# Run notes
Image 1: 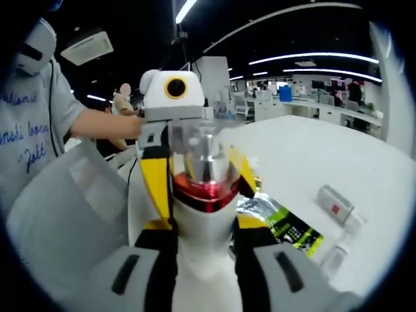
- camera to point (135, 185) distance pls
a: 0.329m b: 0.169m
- a
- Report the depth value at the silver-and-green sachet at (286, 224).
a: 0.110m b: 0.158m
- b
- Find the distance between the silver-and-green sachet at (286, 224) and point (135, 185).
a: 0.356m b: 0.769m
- a
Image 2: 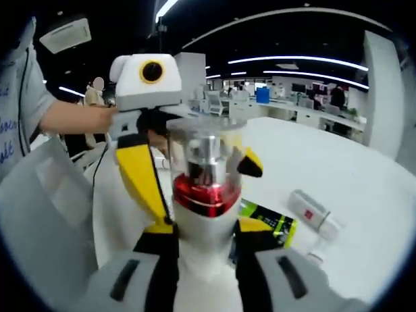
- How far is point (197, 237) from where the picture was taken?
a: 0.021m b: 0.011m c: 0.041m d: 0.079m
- d
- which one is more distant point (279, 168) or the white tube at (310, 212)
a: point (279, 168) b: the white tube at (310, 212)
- a
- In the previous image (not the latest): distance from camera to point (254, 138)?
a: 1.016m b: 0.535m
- b
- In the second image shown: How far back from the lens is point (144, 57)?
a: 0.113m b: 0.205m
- a
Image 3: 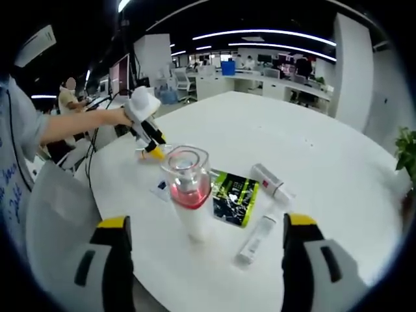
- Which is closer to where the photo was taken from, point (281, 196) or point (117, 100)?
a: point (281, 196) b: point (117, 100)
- a
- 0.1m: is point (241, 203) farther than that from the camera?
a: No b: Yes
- b
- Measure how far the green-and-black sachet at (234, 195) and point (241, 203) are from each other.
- 0.025m
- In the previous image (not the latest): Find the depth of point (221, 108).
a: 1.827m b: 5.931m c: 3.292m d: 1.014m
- c
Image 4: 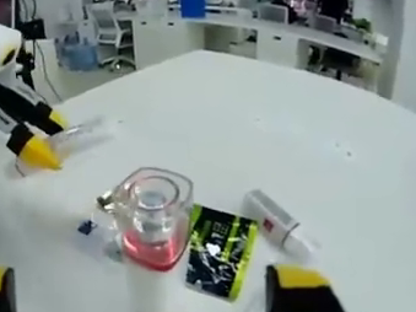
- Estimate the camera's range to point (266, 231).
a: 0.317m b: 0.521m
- a
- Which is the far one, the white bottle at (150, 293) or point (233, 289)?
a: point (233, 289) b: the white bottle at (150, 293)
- a
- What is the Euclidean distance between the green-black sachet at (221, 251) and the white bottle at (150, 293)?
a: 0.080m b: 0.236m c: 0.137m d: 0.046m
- c
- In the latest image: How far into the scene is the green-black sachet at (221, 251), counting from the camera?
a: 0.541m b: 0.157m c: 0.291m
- c
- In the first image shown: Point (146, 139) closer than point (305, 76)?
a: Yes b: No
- a
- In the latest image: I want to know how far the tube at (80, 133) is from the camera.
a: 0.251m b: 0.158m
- a
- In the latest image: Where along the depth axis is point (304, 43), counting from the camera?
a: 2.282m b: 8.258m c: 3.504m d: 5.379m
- a
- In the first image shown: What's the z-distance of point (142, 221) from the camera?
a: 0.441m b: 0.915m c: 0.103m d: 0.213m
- d
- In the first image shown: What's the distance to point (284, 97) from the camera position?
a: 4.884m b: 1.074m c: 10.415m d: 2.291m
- d
